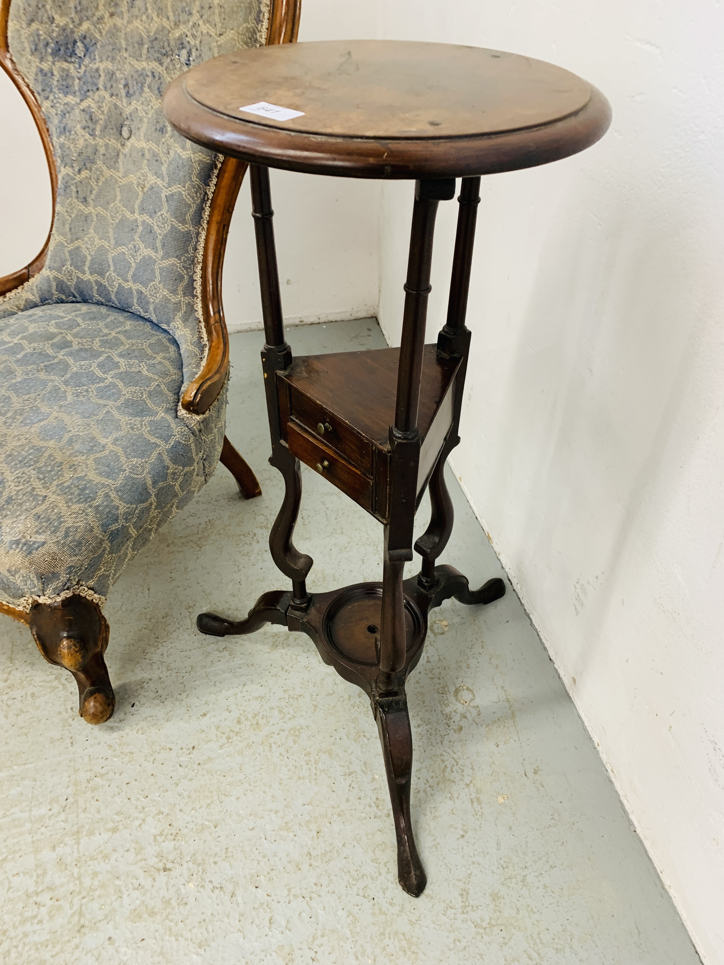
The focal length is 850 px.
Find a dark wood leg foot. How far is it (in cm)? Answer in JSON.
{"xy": [400, 784], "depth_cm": 86.9}
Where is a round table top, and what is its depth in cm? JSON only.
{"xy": [387, 110], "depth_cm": 59.0}
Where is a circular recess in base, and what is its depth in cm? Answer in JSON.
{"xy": [365, 623], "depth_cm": 100.2}
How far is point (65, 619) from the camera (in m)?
0.875
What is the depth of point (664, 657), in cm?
82.8
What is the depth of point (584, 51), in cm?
83.0
